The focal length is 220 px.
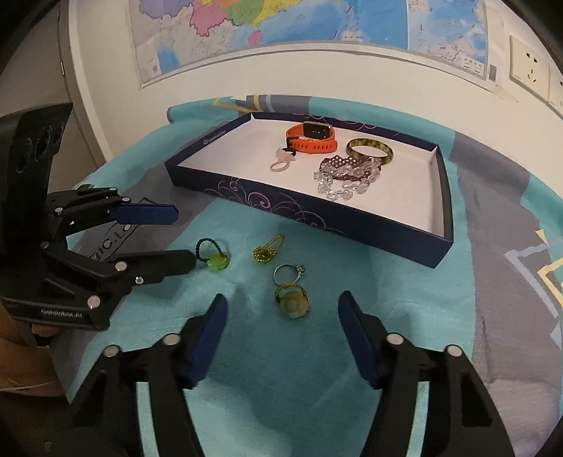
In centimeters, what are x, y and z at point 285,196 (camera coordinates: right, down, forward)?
(0.3, -2.4, 16.6)

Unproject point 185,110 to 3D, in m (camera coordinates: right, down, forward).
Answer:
(-0.251, -0.318, 0.480)

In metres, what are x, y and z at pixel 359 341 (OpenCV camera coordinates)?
(0.032, 0.045, 0.077)

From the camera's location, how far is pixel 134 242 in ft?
0.606

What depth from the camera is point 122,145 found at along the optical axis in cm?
87.0

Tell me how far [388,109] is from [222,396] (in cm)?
40.4

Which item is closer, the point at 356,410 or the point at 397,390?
the point at 397,390

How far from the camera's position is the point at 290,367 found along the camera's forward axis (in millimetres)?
102

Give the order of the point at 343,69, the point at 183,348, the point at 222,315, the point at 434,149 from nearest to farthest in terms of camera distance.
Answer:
1. the point at 183,348
2. the point at 222,315
3. the point at 434,149
4. the point at 343,69

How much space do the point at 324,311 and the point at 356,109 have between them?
32.3 cm

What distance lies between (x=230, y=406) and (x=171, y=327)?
0.217 feet

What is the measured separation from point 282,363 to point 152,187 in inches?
10.27

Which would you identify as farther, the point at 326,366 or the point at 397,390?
the point at 326,366

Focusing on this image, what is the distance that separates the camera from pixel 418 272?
0.134 metres

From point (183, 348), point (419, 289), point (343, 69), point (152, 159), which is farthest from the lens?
point (152, 159)

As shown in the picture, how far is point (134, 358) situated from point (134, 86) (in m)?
0.890

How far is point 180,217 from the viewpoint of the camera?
20.2 cm

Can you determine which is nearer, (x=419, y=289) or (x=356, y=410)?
(x=356, y=410)

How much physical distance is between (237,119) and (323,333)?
323mm

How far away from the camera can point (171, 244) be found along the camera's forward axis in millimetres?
178

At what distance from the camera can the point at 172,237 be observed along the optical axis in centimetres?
18.4

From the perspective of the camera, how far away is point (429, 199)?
0.615ft

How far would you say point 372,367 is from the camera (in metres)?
0.060
